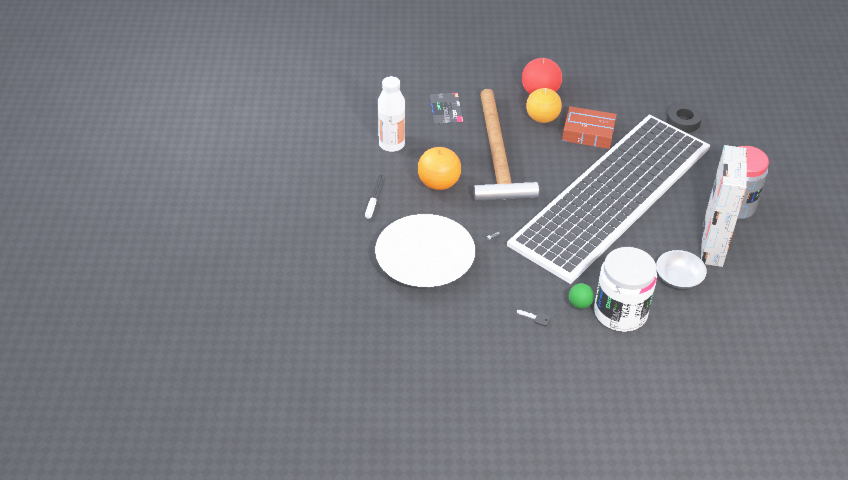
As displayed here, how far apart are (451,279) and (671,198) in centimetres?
44.1

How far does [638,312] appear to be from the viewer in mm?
1735

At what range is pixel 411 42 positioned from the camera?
2282 millimetres

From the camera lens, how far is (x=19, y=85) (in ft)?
7.132

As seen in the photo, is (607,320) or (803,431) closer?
(803,431)

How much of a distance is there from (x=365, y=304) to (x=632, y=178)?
53.7 cm

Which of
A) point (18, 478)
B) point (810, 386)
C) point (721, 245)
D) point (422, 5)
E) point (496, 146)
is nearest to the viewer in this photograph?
point (18, 478)

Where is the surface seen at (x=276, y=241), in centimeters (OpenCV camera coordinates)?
(-24.7, 0.3, 189.6)

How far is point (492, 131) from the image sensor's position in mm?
2059

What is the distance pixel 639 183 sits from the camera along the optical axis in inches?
77.91

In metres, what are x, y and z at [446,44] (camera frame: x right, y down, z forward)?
(0.045, -0.393, 2.278)

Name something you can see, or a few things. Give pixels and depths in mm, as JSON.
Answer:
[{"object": "bowl", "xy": [681, 269], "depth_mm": 1857}]

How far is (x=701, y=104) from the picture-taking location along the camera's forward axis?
215.7cm

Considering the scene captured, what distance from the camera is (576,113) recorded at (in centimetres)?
209.1

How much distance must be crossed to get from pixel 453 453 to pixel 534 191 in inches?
21.21

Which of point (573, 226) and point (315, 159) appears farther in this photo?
point (315, 159)

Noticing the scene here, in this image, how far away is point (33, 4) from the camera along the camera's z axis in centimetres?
235.8

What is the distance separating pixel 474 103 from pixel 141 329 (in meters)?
0.771
